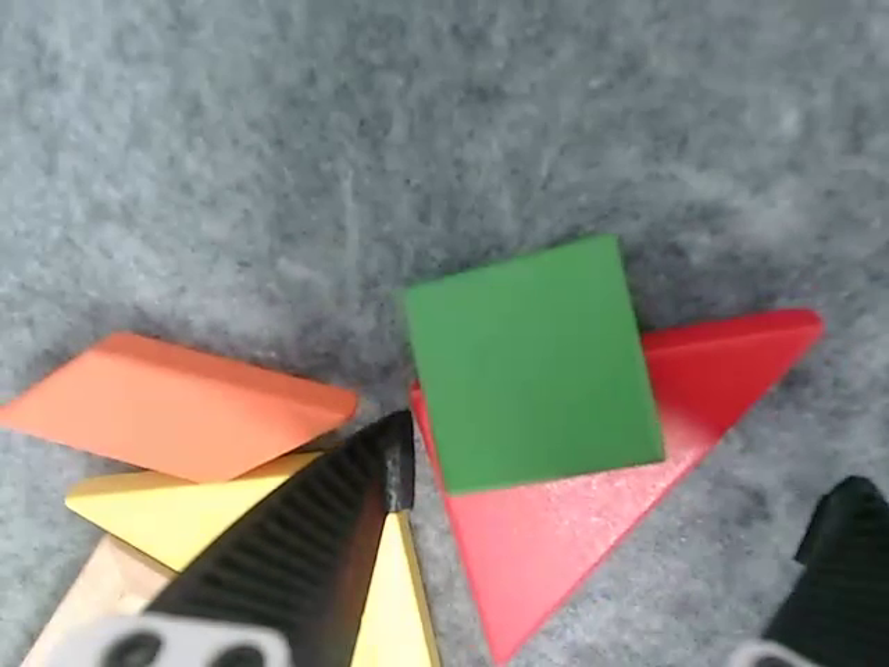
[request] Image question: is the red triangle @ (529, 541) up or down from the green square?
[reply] down
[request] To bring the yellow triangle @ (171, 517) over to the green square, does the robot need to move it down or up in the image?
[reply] up
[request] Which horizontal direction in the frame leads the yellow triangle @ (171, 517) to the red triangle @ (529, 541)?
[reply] right
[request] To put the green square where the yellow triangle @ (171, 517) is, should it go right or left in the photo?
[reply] left
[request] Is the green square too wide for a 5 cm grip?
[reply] no
